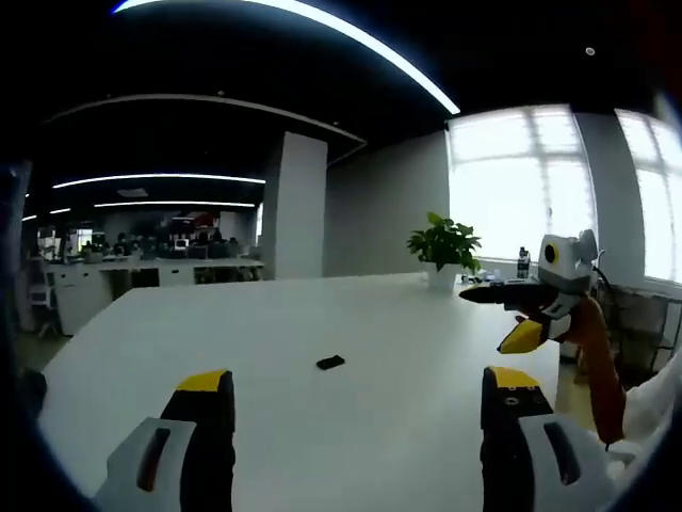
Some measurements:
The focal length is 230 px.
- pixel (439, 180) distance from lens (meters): 2.47
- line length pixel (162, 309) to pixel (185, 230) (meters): 5.29
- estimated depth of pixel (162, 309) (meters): 0.48
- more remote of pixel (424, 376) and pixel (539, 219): pixel (539, 219)
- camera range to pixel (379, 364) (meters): 0.34
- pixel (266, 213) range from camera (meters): 3.18
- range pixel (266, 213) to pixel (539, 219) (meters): 3.53
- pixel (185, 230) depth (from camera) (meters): 4.33
